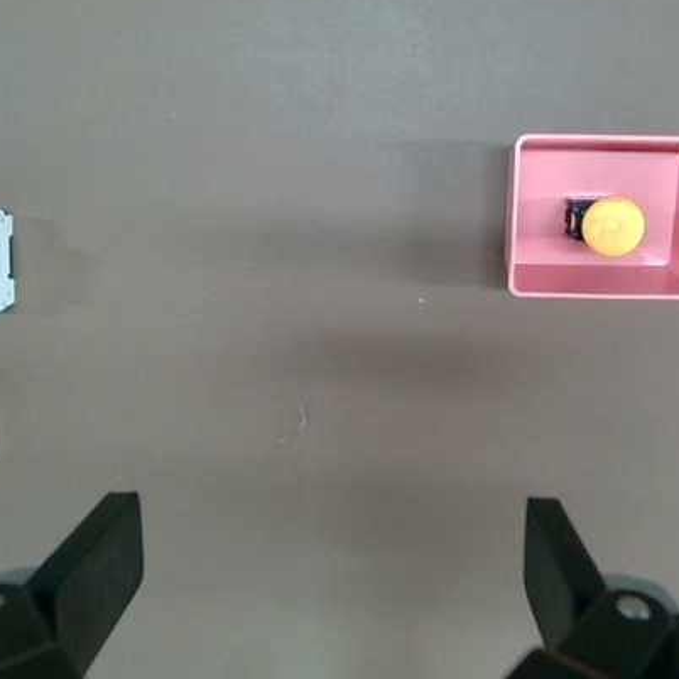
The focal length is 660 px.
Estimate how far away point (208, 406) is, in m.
0.55
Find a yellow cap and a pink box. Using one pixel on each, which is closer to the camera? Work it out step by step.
Yellow cap: at (612, 223), depth: about 42.1 cm
Pink box: at (676, 176), depth: about 49.4 cm
Compare the depths: 42.1 < 49.4
Closer: yellow cap
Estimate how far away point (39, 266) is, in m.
0.53
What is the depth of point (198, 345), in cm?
53.5
